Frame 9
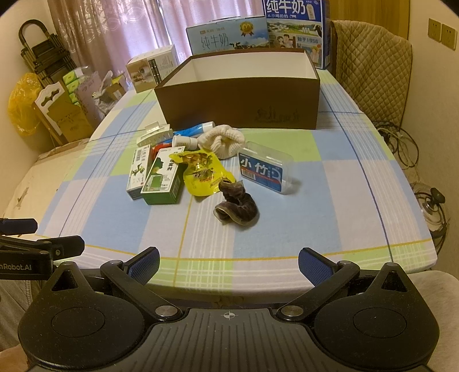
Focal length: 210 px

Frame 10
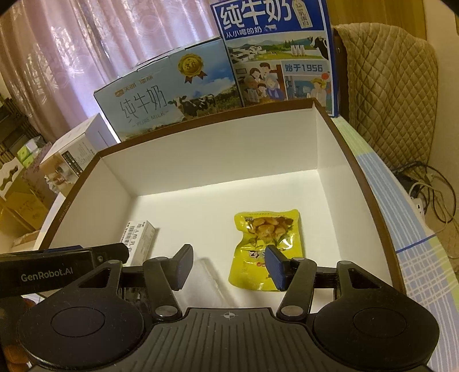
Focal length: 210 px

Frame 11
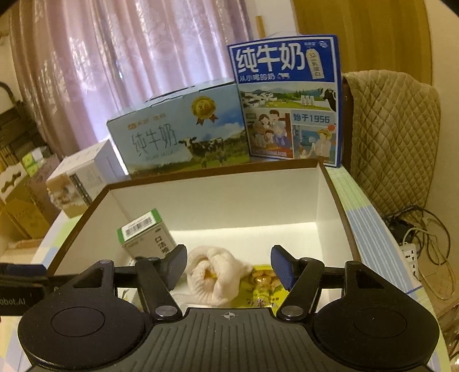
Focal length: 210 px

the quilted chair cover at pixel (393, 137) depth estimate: 45.5 centimeters
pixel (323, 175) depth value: 24.2 centimeters
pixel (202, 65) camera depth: 111.1 centimeters
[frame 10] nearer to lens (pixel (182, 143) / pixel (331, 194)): pixel (331, 194)
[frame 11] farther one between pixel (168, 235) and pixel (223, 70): pixel (223, 70)
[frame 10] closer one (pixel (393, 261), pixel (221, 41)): pixel (393, 261)
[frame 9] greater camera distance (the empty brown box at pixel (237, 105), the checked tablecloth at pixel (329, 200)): the empty brown box
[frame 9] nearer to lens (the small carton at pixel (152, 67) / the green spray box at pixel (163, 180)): the green spray box
